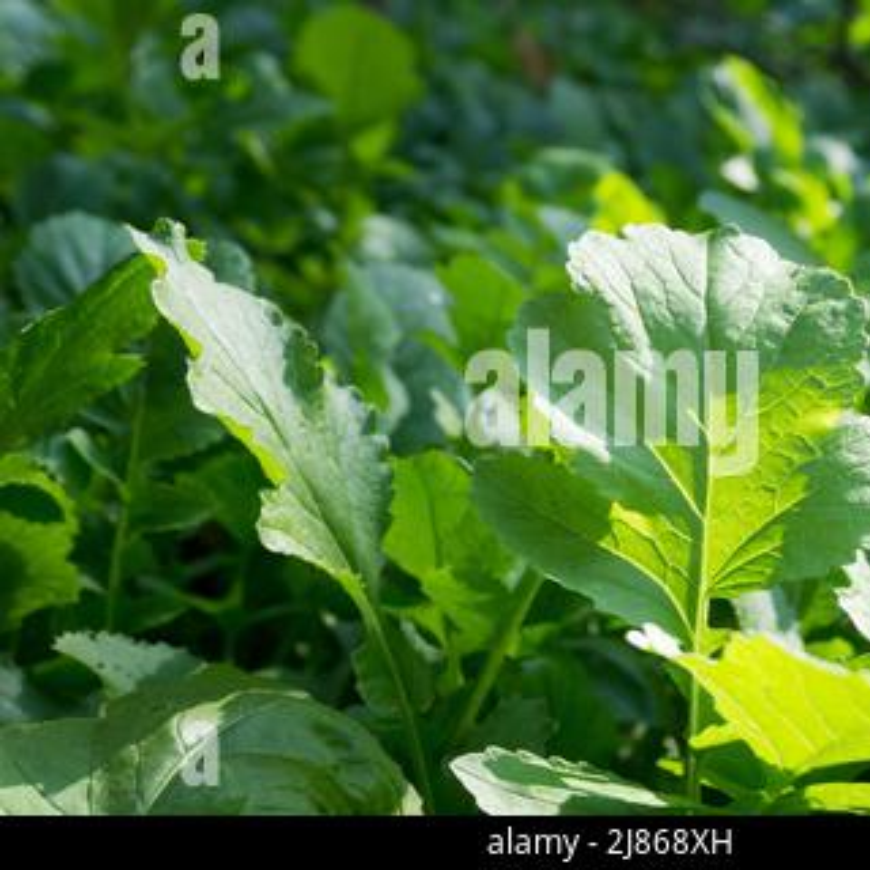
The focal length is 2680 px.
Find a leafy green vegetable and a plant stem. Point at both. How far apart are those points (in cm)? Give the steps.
Leafy green vegetable: at (289, 439), depth ≈ 102.1 cm
Plant stem: at (126, 507), depth ≈ 118.7 cm
Offset across the image ≈ 9.7 cm
Depth offset = 118.7 - 102.1 = 16.6 cm
Straight-line distance = √(offset across the image² + depth offset²) = √(9.7² + 16.6²) = 19.2 cm
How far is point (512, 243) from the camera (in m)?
1.581
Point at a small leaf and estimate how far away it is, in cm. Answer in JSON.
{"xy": [868, 719], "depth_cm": 91.7}
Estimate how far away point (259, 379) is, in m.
1.012
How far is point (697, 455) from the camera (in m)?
1.018
